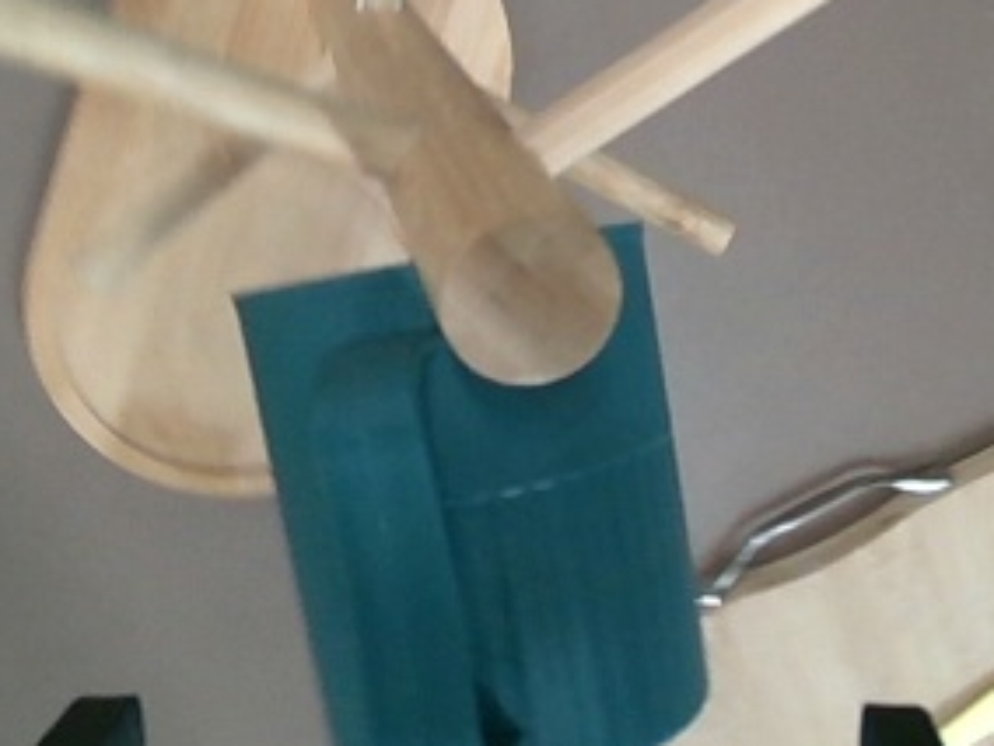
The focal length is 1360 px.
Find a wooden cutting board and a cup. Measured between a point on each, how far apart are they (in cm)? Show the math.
Wooden cutting board: pixel (943, 590), depth: about 57.2 cm
Cup: pixel (484, 530), depth: about 21.5 cm
Offset across the image: about 19.0 cm
Depth offset = 57.2 - 21.5 = 35.7 cm
Straight-line distance = sqrt(offset across the image^2 + depth offset^2) = sqrt(19.0^2 + 35.7^2) = 40.4 cm
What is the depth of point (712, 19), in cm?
19.8
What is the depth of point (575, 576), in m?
0.223
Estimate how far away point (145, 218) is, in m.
0.440
